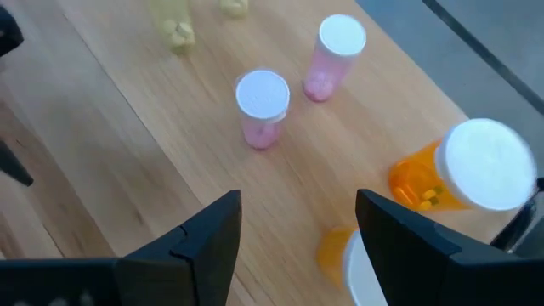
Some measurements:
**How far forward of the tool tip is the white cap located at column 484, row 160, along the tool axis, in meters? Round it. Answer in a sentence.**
Ignoring sideways offset, the white cap located at column 484, row 160 is ahead of the fingertips along the gripper's axis by 0.02 m.

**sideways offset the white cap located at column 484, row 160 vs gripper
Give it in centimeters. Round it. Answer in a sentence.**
The side offset from the fingertips to the white cap located at column 484, row 160 works out to 9 cm to the right.

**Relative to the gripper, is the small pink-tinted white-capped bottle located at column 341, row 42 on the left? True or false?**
false

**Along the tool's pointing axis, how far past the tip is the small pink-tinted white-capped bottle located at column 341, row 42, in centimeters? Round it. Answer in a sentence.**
The axial distance from the jaws to the small pink-tinted white-capped bottle located at column 341, row 42 is 6 cm.

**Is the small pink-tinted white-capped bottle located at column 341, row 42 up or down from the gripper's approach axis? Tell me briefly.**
Go up.

